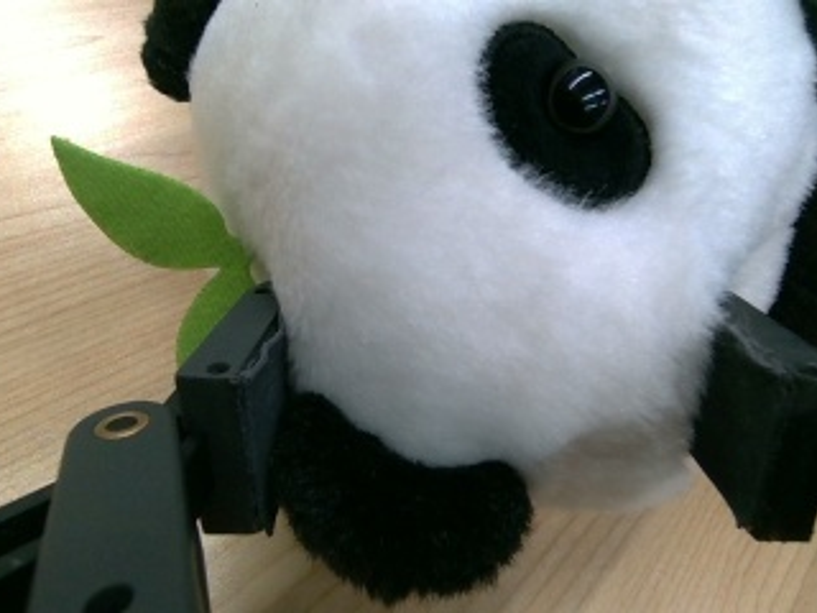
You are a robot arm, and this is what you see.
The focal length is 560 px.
Q1. Zoomed in at the bottom of this image and scrolling up, which of the glossy bead eye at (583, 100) or the black ear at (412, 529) comes into view first?
A1. the black ear

Q2. Is a right pan the correct fix for the green leaf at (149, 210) being off-centre?
A2. no

Q3. If this shot were printed on clear film and looked at from the back, would the green leaf appear on the right or left of the plush panda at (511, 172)?
A3. right

Q4. Sweeping your gaze down the frame from its upper edge, which would you notice first, the glossy bead eye or the green leaf?
A4. the glossy bead eye

Q5. Camera's view: is rightward or leftward the way to push the black ear so it ends up touching the glossy bead eye?
A5. rightward

Q6. If a wiper moved leftward across the whole photo, which would it pass later, the glossy bead eye or the black ear?
A6. the black ear

